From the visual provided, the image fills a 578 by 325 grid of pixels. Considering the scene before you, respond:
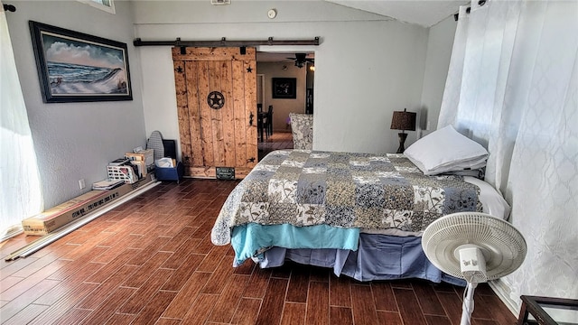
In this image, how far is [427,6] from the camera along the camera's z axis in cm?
316

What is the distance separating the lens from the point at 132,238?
9.11 feet

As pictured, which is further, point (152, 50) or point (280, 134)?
point (280, 134)

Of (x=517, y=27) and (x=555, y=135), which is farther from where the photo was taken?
(x=517, y=27)

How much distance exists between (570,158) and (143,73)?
16.3ft

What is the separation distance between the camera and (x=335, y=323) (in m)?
1.77

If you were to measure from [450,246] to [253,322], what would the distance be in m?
1.24

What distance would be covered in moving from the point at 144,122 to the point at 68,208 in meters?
1.97

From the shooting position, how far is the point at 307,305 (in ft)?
6.31

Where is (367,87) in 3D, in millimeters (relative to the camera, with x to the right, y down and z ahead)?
(1127, -1087, 4254)

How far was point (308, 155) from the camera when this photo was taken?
296 centimetres

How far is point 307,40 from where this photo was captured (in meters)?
4.17

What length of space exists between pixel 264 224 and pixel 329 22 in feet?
10.6

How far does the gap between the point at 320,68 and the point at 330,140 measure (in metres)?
1.06

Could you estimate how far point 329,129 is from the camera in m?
4.44

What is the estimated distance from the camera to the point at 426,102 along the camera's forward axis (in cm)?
389

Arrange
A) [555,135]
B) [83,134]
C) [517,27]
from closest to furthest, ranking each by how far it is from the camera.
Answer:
[555,135], [517,27], [83,134]

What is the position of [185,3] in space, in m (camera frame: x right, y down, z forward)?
(-1.49, -2.30, 4.25)

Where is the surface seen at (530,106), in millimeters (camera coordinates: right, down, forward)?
(1393, -326, 1701)

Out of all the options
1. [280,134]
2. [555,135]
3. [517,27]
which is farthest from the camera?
[280,134]

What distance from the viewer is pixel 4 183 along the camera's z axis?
268 centimetres

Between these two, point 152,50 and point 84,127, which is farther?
point 152,50

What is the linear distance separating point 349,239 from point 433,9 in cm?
272
